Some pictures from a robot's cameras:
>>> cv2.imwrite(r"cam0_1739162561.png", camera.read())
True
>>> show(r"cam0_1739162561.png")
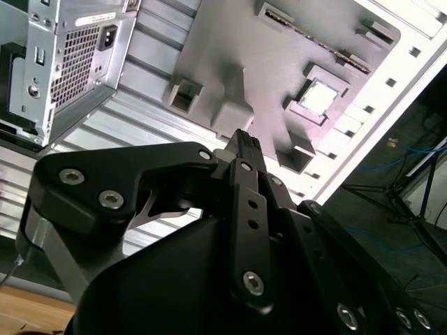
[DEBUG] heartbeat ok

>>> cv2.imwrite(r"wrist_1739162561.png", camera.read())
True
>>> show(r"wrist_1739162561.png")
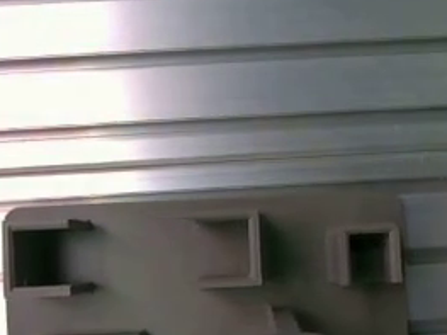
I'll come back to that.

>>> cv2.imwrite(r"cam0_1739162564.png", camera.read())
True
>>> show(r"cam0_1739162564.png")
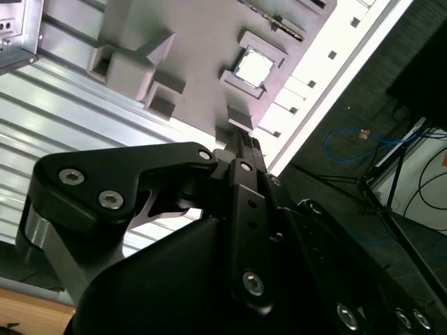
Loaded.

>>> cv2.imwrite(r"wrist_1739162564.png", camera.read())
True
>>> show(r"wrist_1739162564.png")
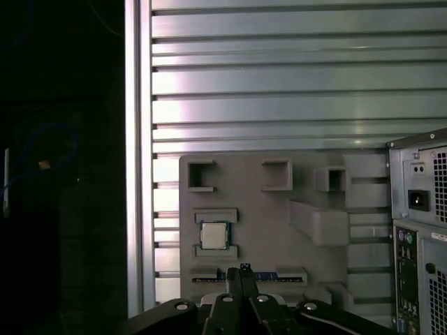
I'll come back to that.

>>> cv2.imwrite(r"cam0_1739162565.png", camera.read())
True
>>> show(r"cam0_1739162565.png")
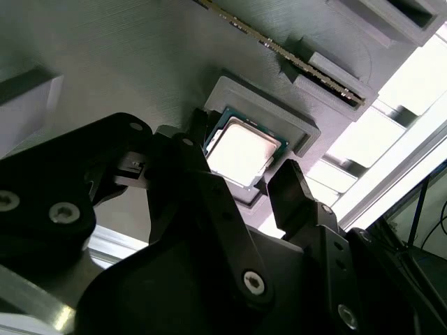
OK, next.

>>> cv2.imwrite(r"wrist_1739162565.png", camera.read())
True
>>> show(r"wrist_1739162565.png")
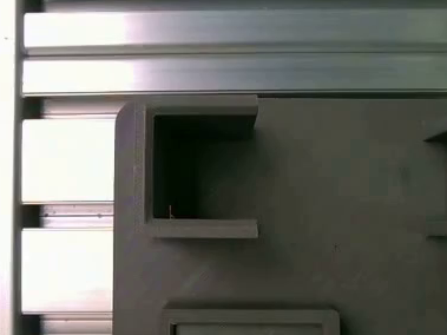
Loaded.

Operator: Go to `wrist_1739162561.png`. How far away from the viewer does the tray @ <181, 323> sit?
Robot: 364 millimetres
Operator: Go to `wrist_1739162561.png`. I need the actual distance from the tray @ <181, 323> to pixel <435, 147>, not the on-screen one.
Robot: 173 millimetres
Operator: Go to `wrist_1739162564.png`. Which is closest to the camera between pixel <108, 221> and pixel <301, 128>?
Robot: pixel <301, 128>
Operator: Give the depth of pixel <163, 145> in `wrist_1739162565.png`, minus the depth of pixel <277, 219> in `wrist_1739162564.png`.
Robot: -221 millimetres
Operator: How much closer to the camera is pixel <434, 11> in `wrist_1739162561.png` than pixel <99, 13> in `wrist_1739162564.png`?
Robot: 875 millimetres
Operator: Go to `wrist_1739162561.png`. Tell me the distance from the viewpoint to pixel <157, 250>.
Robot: 370 millimetres
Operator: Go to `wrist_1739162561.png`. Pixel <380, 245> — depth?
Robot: 347 millimetres
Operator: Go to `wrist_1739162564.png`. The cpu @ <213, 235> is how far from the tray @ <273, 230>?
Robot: 79 millimetres
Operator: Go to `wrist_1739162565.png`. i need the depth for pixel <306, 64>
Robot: 175 millimetres
